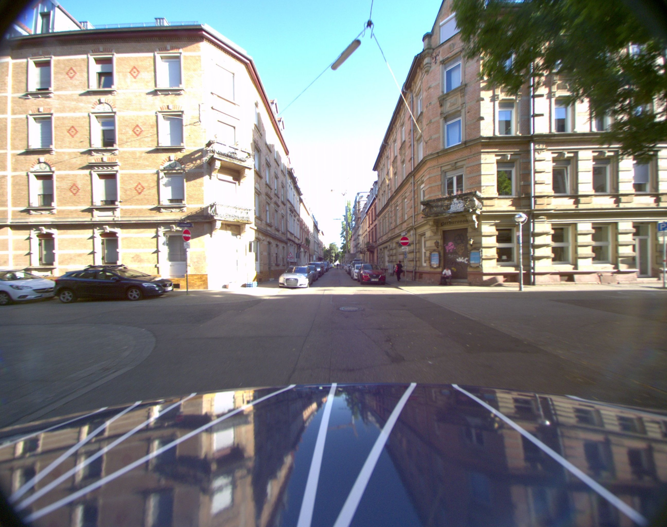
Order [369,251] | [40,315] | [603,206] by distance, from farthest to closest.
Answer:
[369,251] > [603,206] > [40,315]

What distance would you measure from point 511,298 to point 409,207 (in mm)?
11371

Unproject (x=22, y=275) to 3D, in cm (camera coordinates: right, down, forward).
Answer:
(-1458, 43, 1094)

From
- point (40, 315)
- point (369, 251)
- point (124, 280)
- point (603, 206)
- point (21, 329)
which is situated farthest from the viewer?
point (369, 251)

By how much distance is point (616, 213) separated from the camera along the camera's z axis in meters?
13.1

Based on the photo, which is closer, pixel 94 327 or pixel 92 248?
pixel 94 327

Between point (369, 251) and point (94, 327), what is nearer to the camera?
point (94, 327)

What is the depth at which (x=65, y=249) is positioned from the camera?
13.6 metres

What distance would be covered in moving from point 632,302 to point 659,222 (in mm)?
7473

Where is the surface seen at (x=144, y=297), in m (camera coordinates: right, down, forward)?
(-8.16, 1.36, 10.03)

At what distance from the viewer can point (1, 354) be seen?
4390mm

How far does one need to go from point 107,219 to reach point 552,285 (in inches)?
974

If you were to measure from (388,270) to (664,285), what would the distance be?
63.6ft

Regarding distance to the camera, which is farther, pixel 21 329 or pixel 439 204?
pixel 439 204

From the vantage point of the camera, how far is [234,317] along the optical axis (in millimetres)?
7398

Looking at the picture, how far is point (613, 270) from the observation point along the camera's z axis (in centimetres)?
1305

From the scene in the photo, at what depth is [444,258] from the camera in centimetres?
1508

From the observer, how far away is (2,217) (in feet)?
44.2

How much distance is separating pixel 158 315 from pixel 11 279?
396 inches

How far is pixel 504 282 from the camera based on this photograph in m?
13.1

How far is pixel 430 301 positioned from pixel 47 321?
12.6 metres

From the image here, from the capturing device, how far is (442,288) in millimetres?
12553

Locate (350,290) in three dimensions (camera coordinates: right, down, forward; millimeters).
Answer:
(881, 1392, 13236)
